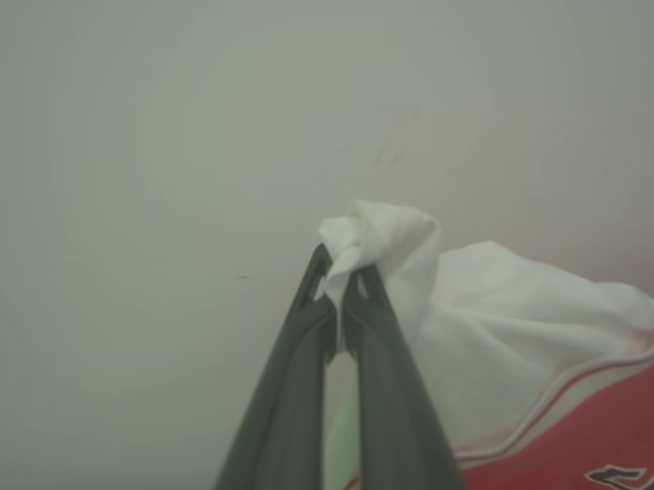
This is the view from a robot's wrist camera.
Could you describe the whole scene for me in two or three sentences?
A dark two-fingered gripper is pinching a bunched-up piece of white fabric in front of a plain, pale greyish surface. The cloth continues to the right, where it meets a red section with light and dark red trim. The picture looks a bit hazy, and a small dark-outlined mark shows on the red part in the lower right corner.
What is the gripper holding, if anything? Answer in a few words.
A bunched piece of white fabric
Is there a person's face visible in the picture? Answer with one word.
No
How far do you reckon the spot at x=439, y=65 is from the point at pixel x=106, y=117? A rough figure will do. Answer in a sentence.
The distance separating the spot at x=439, y=65 and the point at pixel x=106, y=117 is roughly 0.24 meters.
